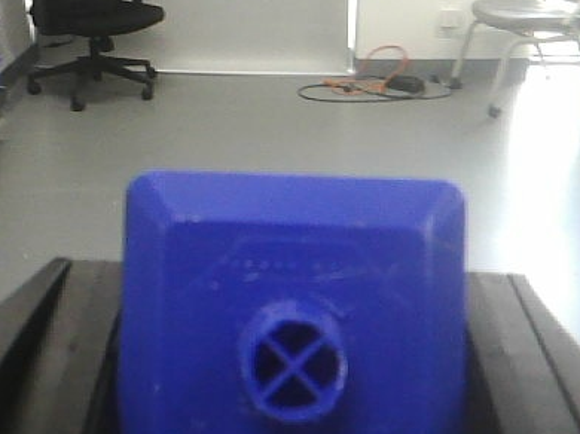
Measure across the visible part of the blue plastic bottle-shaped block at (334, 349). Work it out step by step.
True size ≈ 4.2 cm
Opposite edges: (121, 343), (464, 354)
Apparent size = √((464 − 121)² + (354 − 343)²) = 343 px
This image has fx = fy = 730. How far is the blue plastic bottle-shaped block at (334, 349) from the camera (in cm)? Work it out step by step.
Distance from the camera = focal length × true size / apparent size = 730 × 4.2 / 343 = 8.9 cm
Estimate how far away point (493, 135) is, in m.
2.951
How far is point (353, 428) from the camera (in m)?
0.089
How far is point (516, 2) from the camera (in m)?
3.396
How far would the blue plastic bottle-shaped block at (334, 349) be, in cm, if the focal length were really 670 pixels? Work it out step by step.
Distance from the camera = focal length × true size / apparent size = 670 × 4.2 / 343 = 8.2 cm
